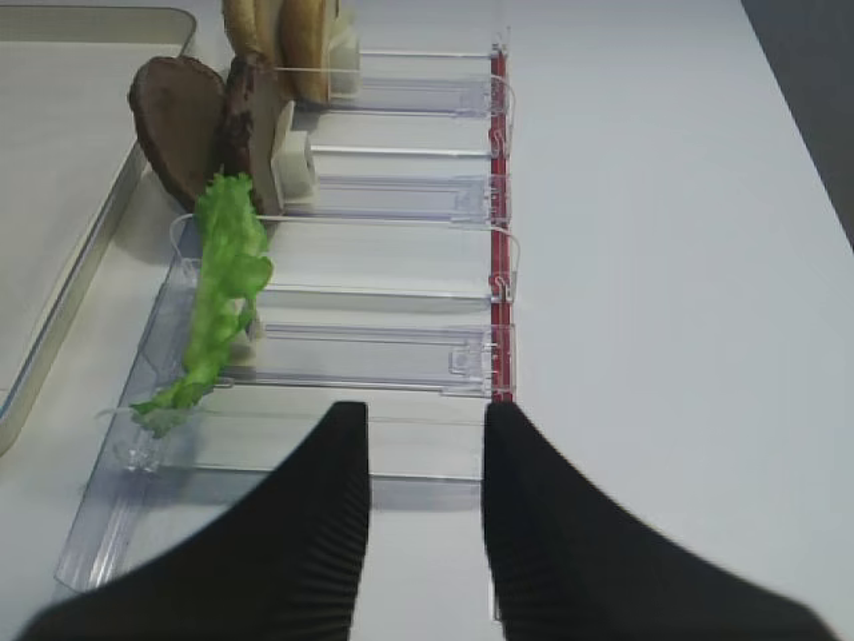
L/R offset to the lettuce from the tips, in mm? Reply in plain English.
Close to 74 millimetres to the left.
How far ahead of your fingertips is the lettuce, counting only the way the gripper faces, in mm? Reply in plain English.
Around 132 millimetres forward.
